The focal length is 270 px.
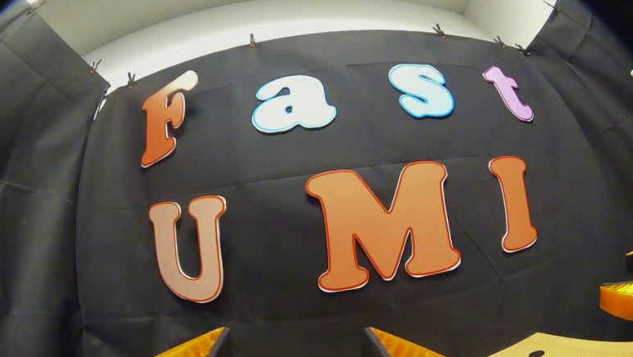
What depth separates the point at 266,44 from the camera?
2.840ft

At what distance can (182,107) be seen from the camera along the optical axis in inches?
30.54

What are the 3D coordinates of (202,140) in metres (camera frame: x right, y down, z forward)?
(-0.342, -0.144, 0.740)

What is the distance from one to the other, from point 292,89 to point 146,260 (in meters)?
0.760

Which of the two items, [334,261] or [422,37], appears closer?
[334,261]

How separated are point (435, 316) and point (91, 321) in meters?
1.088

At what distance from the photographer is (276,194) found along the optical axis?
681 mm

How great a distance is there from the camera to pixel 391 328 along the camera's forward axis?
1.889 ft

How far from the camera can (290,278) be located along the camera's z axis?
61.0 centimetres

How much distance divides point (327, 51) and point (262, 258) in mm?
809

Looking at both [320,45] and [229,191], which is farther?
[320,45]

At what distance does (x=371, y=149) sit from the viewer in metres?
0.725

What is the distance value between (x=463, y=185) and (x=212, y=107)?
81.7cm

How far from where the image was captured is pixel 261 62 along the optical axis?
0.835m

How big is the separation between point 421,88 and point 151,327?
1250 millimetres

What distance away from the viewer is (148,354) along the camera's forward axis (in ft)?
1.731

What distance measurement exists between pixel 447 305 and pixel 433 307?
4.7 cm

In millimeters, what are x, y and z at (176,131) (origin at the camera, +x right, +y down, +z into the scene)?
(-444, -191, 752)

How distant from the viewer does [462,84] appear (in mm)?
818

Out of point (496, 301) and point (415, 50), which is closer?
point (496, 301)

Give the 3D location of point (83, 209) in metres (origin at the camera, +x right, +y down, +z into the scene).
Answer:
(-0.803, 0.079, 0.636)
